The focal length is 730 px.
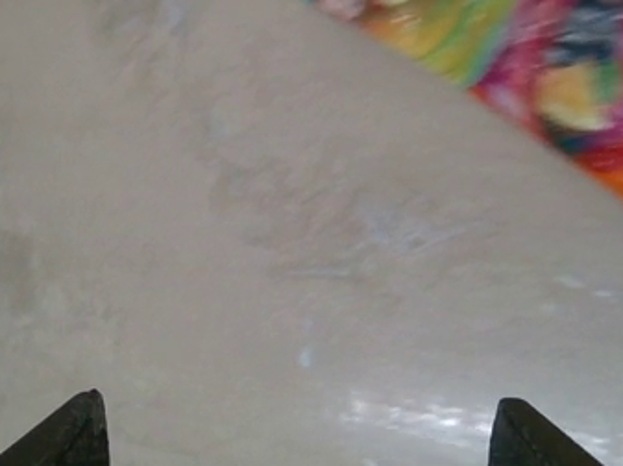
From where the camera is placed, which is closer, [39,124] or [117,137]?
[117,137]

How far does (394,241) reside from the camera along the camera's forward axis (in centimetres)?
22.9

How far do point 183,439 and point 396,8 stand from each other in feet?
0.64

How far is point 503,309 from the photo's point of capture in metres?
0.21

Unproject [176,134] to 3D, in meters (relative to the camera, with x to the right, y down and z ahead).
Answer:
(-0.050, -0.037, 0.268)

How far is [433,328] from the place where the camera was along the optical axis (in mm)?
229

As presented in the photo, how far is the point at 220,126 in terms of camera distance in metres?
0.26

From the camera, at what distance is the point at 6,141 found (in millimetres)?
322

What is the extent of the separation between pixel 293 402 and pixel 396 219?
0.08 meters

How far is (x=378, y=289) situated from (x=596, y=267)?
68mm

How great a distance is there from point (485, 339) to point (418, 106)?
72mm

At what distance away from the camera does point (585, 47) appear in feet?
0.54

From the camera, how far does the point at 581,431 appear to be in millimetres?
211

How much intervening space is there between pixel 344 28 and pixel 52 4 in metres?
0.14

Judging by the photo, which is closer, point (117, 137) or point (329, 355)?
point (329, 355)

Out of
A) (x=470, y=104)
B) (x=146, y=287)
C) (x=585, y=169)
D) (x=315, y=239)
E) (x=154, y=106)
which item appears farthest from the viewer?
(x=146, y=287)

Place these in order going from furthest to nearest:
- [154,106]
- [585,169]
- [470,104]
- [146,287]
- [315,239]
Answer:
[146,287] > [154,106] > [315,239] > [470,104] > [585,169]

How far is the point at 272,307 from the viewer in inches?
10.29

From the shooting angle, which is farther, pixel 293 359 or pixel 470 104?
pixel 293 359

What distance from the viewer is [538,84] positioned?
174 mm

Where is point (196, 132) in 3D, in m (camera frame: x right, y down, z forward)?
(-0.042, -0.037, 0.262)

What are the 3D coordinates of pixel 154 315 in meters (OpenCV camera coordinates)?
(-0.064, 0.033, 0.295)

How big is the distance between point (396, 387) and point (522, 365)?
1.72 inches
